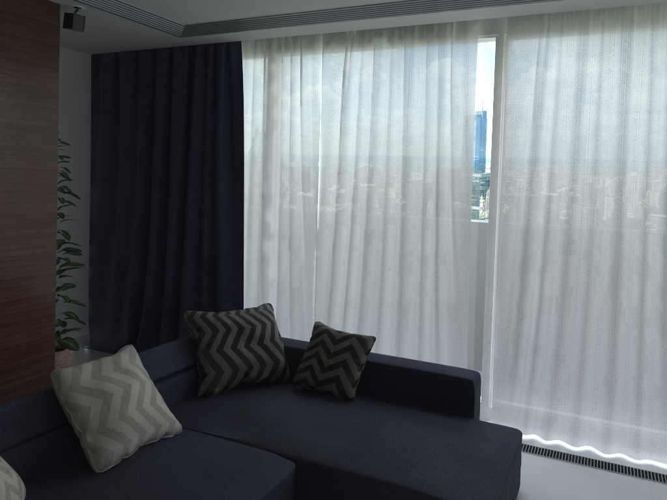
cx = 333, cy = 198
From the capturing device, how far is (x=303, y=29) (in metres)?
3.92

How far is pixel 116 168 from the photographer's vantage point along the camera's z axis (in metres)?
4.96

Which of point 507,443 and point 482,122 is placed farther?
point 482,122

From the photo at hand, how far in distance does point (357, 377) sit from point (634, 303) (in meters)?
1.63

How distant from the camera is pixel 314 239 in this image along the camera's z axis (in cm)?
418

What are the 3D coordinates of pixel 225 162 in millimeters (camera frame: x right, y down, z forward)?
(-836, -279, 4433)

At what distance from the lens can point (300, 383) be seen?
3.27m

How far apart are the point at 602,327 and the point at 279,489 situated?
6.86 ft

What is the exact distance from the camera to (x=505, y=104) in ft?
11.6

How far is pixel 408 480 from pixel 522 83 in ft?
7.65

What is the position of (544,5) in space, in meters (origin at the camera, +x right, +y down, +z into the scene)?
(1.18, -1.08, 3.23)

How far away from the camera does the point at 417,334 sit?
385cm

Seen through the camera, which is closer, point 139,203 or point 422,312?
point 422,312

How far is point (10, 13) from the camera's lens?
3.21m

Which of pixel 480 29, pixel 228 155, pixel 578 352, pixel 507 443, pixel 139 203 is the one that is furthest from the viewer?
pixel 139 203

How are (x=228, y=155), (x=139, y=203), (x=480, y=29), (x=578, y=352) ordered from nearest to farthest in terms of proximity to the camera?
(x=578, y=352) < (x=480, y=29) < (x=228, y=155) < (x=139, y=203)

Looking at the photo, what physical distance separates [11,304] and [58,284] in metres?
1.57

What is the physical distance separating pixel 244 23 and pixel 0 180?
1.75 meters

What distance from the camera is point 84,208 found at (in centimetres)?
500

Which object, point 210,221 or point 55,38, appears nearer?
point 55,38

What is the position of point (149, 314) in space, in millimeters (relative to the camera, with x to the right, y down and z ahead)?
(-1515, 957, 4738)

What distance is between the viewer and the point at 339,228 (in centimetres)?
406

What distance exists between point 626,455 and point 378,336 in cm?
161
